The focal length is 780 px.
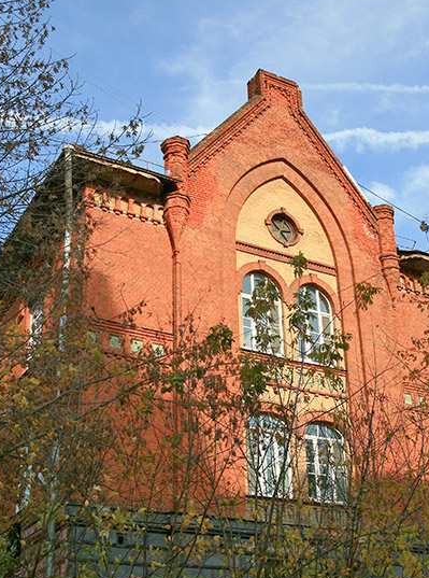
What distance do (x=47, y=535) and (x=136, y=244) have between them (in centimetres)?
866

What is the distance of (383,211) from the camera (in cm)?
2168

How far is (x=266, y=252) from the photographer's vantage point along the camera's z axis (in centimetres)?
1926

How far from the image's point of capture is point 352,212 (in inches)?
843

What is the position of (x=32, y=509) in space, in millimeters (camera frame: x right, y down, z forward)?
(-2092, 2537, 8982)

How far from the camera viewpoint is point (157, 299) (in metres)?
17.0

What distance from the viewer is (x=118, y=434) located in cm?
1130

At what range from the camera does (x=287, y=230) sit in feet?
66.2

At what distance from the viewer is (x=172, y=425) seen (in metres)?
12.5

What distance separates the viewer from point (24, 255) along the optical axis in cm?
1280

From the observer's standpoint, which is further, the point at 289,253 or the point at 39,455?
the point at 289,253

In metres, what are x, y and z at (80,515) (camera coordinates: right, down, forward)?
(-1.52, 2.54, 8.78)

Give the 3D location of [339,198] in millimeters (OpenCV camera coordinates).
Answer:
(3409, -2467, 21367)

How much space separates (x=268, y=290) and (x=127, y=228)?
7405 mm

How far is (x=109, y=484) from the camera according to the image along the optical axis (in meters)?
11.4

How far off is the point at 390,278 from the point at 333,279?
168cm

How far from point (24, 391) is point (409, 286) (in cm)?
1506

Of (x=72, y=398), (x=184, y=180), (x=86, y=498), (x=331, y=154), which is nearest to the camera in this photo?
(x=86, y=498)

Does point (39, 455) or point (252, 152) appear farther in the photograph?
point (252, 152)

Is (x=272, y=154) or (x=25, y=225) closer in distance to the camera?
(x=25, y=225)

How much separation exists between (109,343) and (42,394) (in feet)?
13.3

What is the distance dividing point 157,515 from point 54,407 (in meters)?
4.09

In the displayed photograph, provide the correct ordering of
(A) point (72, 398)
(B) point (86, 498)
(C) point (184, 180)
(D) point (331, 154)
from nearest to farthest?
(B) point (86, 498), (A) point (72, 398), (C) point (184, 180), (D) point (331, 154)
